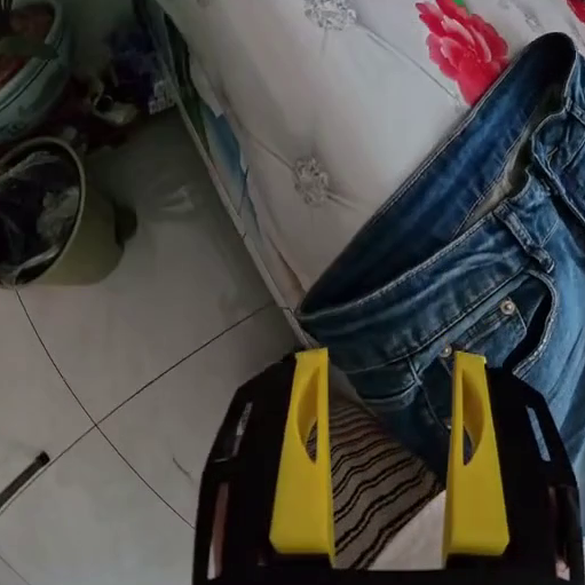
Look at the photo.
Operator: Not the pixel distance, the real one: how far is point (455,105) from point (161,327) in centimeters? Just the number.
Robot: 102
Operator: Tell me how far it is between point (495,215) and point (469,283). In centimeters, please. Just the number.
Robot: 6
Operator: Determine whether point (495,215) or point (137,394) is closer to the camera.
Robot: point (495,215)
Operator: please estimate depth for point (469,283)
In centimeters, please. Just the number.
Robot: 19
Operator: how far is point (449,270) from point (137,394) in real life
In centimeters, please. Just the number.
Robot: 107
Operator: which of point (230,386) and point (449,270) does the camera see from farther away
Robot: point (230,386)
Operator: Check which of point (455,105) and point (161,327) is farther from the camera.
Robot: point (161,327)
